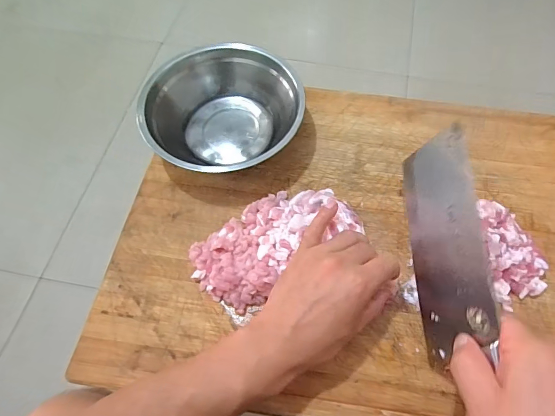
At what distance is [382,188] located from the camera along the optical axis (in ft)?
1.417

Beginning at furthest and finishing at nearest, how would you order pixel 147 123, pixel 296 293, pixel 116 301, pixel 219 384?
pixel 147 123, pixel 116 301, pixel 296 293, pixel 219 384

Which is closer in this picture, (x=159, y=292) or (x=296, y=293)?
(x=296, y=293)

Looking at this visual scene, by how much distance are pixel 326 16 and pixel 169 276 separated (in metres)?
1.226

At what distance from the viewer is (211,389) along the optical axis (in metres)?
0.276

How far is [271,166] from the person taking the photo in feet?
1.467

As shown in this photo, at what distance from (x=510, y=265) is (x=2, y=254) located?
131.5 cm

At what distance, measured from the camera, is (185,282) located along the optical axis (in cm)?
39.3

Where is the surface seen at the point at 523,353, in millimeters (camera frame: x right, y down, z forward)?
(148, 88, 211)

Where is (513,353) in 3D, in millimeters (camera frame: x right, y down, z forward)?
(144, 89, 215)

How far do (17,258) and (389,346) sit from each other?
1.249 meters

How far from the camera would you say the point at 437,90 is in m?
1.310

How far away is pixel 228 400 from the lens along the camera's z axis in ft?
0.904

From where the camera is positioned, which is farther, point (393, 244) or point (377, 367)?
point (393, 244)

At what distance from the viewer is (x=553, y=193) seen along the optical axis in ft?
1.337

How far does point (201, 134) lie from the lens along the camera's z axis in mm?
476

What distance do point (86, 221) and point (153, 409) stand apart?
80.8 centimetres

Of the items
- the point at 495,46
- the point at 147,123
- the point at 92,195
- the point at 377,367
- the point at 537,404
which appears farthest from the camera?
the point at 495,46

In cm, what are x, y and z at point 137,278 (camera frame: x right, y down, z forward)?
(-14.4, 7.3, 40.0)

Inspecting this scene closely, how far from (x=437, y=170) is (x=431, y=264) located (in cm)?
8.2

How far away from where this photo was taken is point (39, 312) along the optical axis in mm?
887

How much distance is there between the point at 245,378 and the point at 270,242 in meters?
0.137
